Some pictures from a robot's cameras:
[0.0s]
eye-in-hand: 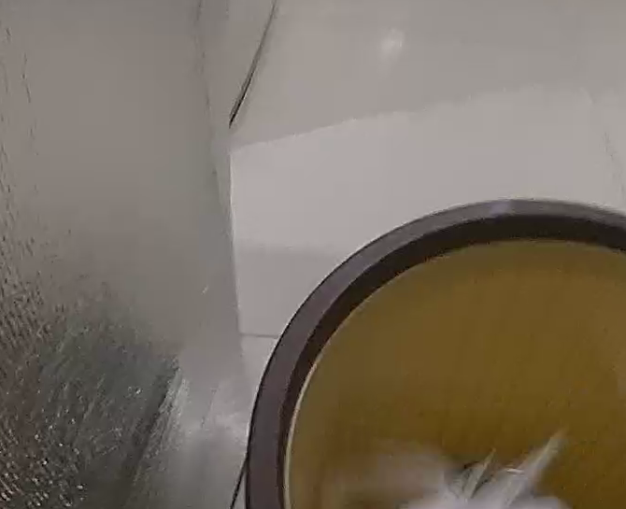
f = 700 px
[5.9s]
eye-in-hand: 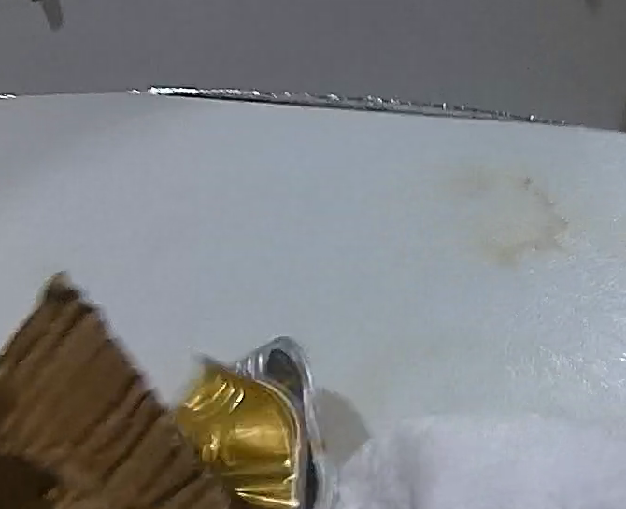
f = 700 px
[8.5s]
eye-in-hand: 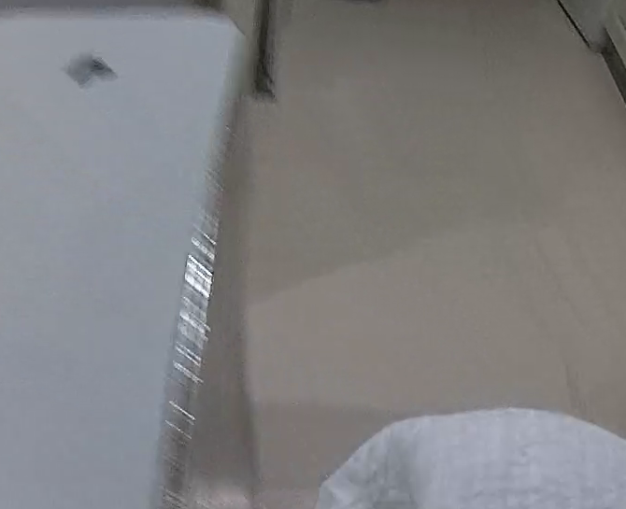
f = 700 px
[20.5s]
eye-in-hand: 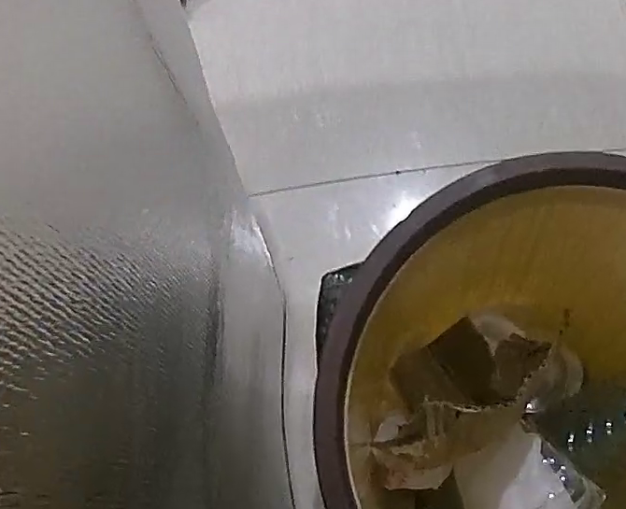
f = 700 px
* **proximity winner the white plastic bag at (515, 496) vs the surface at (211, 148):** white plastic bag at (515, 496)
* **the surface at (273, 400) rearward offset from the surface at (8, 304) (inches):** 20.4
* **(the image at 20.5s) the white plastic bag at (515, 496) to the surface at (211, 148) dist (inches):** 12.7
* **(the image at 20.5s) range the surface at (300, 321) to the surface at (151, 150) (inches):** 19.7
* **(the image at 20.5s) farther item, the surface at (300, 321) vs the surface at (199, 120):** surface at (300, 321)
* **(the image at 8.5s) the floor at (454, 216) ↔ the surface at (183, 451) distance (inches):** 51.2
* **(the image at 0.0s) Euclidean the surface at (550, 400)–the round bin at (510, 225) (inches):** 4.4
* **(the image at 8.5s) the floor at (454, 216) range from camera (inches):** 59.7
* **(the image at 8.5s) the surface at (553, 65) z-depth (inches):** 81.5
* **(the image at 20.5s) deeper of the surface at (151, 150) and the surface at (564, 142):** surface at (564, 142)
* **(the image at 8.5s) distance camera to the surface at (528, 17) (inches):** 90.5
